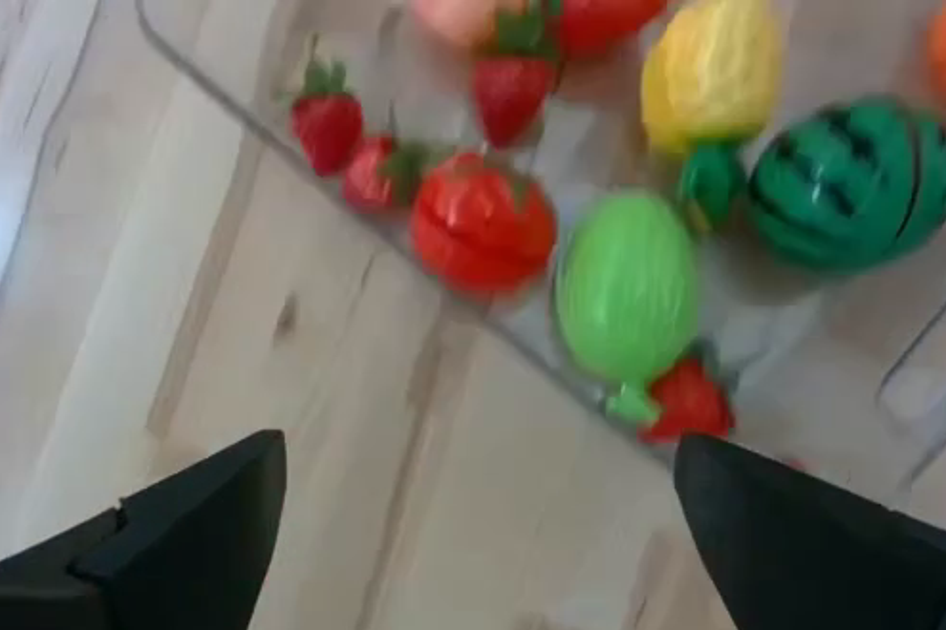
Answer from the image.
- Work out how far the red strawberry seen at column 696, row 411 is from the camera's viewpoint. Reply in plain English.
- I'd say 22.0 cm.
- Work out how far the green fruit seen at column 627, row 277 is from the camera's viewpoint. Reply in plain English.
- I'd say 21.8 cm.
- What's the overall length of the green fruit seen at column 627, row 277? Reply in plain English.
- That's around 8.1 cm.
